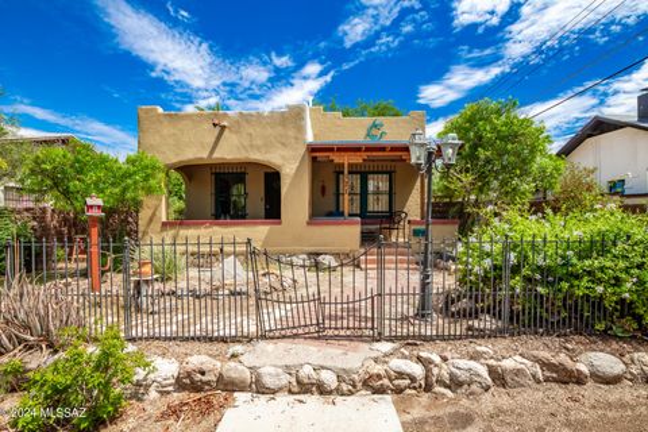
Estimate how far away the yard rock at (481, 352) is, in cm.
360.3
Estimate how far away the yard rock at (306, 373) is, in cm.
333.8
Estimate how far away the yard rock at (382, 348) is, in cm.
371.4
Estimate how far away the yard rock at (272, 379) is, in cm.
335.5
